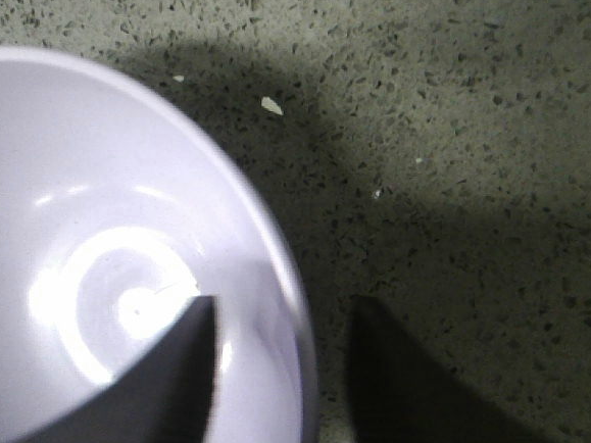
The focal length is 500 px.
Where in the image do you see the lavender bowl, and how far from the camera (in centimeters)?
[82, 183], 14.0 centimeters

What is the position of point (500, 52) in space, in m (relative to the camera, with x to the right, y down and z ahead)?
(0.052, -0.043, 0.131)

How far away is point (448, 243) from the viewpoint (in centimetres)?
13.7

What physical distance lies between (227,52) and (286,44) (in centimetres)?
1.8

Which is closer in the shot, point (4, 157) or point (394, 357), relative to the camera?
point (394, 357)

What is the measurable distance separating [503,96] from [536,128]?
11 mm

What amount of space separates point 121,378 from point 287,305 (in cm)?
3.0

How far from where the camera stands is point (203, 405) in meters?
0.102

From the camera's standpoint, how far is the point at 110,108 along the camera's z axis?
115mm

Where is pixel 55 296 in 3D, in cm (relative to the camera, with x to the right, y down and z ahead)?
(-7.2, 2.3, 15.3)

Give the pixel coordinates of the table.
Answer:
(470, 132)

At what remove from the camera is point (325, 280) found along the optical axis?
0.471 feet

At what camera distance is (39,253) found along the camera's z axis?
150mm

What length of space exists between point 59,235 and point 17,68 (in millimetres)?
59

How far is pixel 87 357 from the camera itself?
15.4cm

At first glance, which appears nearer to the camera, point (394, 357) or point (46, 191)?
point (394, 357)

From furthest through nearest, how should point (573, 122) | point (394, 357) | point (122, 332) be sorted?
point (122, 332) > point (573, 122) > point (394, 357)

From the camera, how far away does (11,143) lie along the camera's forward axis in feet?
0.415

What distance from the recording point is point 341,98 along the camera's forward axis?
0.459 feet
